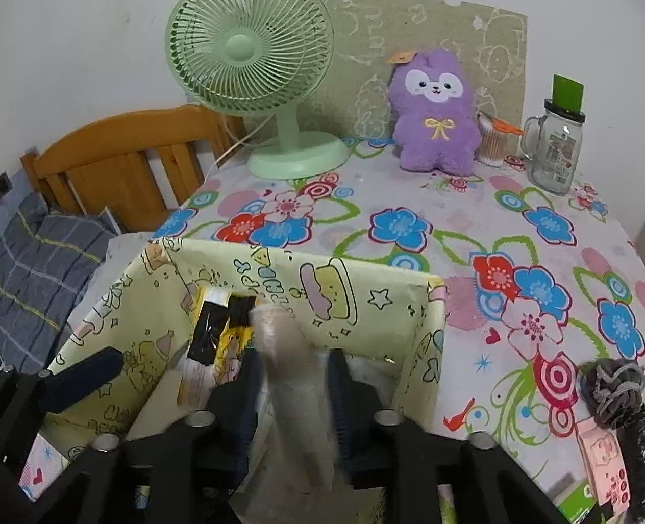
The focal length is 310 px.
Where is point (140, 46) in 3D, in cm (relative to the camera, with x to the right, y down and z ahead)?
(-38.6, -49.1, 48.8)

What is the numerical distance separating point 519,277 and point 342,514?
269 mm

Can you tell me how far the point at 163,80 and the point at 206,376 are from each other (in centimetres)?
67.5

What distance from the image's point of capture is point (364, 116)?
0.550 meters

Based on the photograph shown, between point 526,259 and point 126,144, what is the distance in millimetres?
847

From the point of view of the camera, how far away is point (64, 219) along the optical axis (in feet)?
2.425

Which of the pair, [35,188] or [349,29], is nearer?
[349,29]

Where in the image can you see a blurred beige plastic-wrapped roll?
(294, 389)

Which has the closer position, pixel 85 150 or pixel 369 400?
pixel 369 400

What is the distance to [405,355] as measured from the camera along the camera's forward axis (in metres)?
0.175

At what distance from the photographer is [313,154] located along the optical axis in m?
0.472

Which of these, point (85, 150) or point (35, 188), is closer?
point (85, 150)

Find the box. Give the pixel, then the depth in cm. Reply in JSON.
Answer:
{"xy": [426, 338], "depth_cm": 13.3}

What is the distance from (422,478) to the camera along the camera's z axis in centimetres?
5.5

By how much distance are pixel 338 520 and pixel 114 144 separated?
0.881 metres

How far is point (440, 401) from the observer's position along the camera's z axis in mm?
198

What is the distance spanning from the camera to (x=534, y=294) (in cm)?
25.9

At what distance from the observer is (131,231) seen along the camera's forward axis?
0.854 m

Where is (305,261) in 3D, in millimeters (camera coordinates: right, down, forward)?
(-9, 0, 175)
